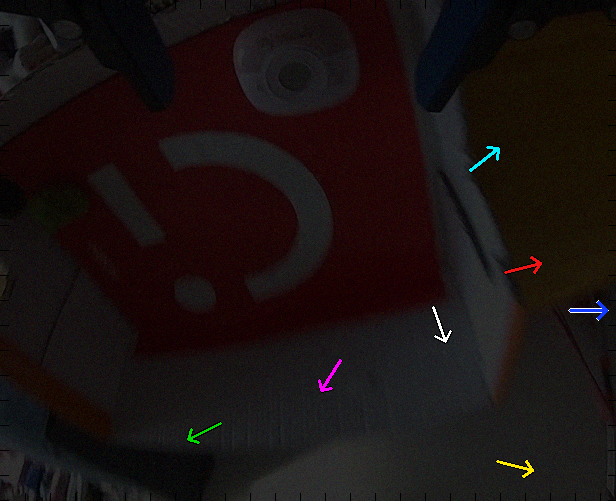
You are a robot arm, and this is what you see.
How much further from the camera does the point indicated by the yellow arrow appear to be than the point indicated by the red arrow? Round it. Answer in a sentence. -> Relative to the point indicated by the red arrow, the point indicated by the yellow arrow is further back by 58 cm.
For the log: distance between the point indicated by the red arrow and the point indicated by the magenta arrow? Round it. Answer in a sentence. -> The Euclidean distance from the point indicated by the red arrow to the point indicated by the magenta arrow measures 21 cm.
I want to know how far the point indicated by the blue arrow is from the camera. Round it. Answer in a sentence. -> The scene depth at the point indicated by the blue arrow is 110 cm.
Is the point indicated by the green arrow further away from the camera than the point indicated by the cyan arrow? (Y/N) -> Y
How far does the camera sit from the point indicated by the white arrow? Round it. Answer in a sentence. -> Measured from the camera, the point indicated by the white arrow is 23 cm away.
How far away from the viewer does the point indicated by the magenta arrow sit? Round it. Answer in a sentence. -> As far as I can tell, the point indicated by the magenta arrow is 24 cm from the camera.
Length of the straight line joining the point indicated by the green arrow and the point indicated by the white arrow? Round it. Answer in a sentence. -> A string stretched from the point indicated by the green arrow to the point indicated by the white arrow would measure 19 cm.
